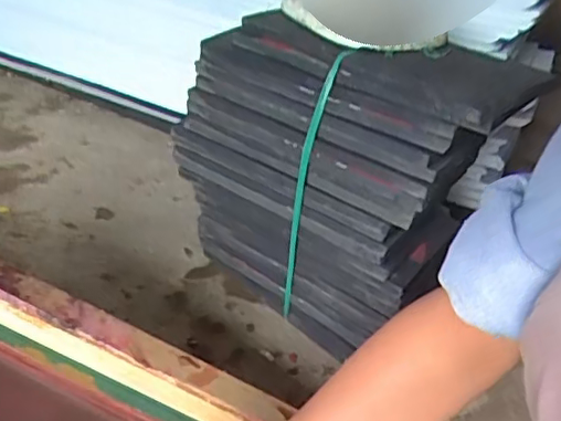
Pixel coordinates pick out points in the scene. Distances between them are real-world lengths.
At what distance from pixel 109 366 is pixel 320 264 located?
251 millimetres

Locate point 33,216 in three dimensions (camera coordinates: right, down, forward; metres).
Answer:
(-0.348, 0.008, 0.869)

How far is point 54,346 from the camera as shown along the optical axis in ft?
1.806

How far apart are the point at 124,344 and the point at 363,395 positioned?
263mm

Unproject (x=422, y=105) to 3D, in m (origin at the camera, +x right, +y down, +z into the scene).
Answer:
(0.129, -0.096, 0.580)

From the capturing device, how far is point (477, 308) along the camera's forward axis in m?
0.342

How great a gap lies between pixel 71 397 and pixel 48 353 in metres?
0.048

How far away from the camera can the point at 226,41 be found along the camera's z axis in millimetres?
702

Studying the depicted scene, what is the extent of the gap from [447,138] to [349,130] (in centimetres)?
9.4

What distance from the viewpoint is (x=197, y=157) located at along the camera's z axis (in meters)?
0.727

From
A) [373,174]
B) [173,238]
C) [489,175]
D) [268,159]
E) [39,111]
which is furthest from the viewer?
[39,111]

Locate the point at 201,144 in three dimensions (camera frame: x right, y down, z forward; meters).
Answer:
(-0.090, -0.076, 0.712)

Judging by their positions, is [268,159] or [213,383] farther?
[268,159]

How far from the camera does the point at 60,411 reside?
1.699 feet

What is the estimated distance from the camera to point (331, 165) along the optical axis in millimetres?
624

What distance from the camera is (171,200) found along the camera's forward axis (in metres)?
0.968

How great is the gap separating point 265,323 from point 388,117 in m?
0.310

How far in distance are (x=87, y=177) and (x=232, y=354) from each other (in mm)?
432

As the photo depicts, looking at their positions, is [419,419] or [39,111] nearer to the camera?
[419,419]

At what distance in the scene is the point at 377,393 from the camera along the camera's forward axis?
365mm

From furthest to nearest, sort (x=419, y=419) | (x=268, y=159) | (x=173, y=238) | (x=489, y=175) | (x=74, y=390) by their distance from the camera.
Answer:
(x=489, y=175), (x=173, y=238), (x=268, y=159), (x=74, y=390), (x=419, y=419)

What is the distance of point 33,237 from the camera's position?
836 millimetres

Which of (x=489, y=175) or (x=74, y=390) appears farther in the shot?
(x=489, y=175)
